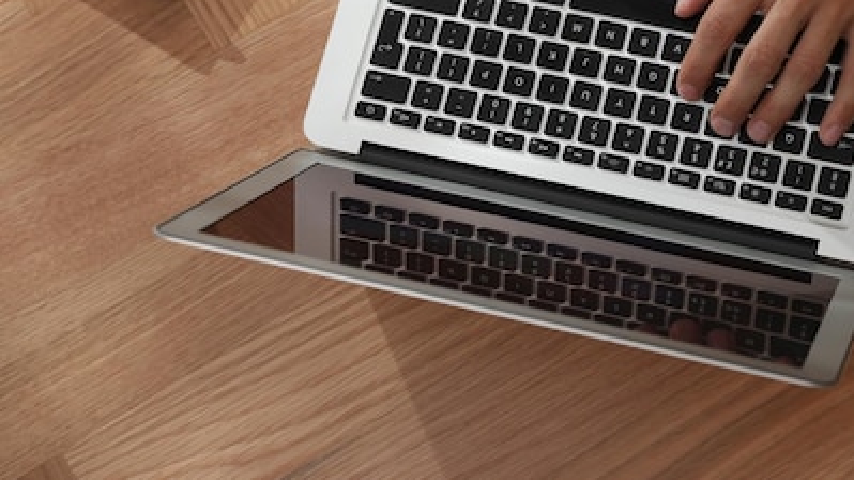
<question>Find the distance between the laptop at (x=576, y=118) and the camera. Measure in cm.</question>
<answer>118.2 centimetres</answer>
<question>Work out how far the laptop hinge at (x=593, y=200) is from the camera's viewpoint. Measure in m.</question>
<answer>1.178 metres</answer>
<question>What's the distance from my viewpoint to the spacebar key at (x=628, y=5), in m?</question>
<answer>1.194 metres</answer>
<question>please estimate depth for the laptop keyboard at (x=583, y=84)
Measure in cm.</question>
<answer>118.4 centimetres</answer>
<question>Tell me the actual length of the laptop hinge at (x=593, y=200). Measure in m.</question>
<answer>0.252 metres</answer>
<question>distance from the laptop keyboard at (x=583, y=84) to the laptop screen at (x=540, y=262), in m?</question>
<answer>0.104 metres</answer>
